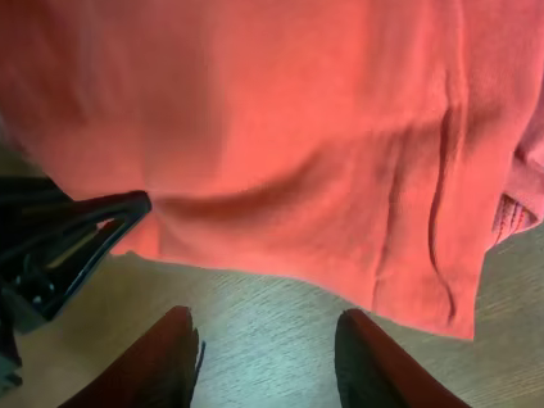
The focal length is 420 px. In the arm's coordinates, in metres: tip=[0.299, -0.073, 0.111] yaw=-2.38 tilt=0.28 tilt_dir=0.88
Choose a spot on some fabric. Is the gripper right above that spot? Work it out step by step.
Fabric: pixel (314, 89)
Where the gripper would land: (334, 142)
Gap right in the image ≈ -0.010 m
Gap up in the image ≈ 0.026 m
Image right, in the arm's axes = (cos(yaw), sin(yaw)) = (cos(-2.38), sin(-2.38)) = (-0.724, -0.690)
Image up, in the arm's axes = (-sin(yaw), cos(yaw)) = (0.690, -0.724)
Move = gap right × image right + gap up × image up = -0.010 × (-0.724, -0.690) + 0.026 × (0.690, -0.724) = (0.025, -0.012) m
Target = tip + move = (0.299, -0.073) + (0.025, -0.012) = (0.324, -0.085) m
Distance to move = √(0.025² + (-0.012)²) = 0.028 m
Lined up (within 0.02 m)? 0.028 ≥ 0.02, so no
